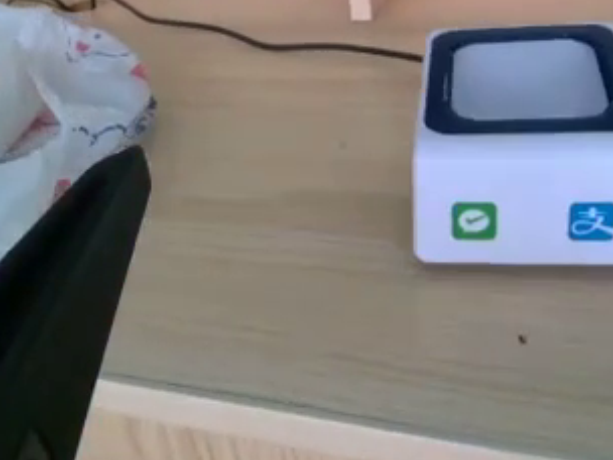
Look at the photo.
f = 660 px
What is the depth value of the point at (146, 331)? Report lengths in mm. 294 millimeters
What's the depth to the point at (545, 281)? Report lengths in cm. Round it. 28 centimeters
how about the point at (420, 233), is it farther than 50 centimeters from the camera no
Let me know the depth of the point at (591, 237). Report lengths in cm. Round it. 27 centimeters
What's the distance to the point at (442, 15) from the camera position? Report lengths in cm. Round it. 56 centimeters
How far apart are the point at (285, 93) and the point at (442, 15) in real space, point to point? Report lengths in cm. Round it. 18 centimeters
